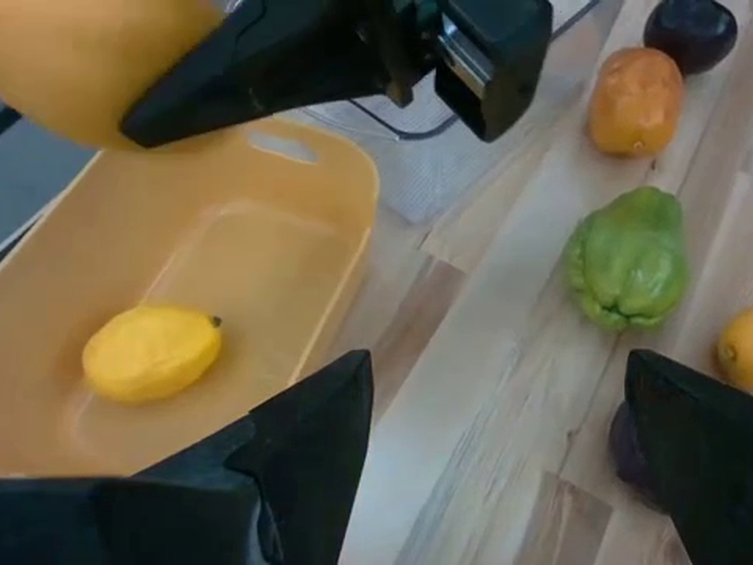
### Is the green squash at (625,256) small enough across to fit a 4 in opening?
yep

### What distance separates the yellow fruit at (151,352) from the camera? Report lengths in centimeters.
Roughly 24.7 cm.

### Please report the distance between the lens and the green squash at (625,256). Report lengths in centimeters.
I'd estimate 27.0 cm.

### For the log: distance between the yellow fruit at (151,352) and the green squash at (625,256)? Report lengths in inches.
Roughly 9.6 in.

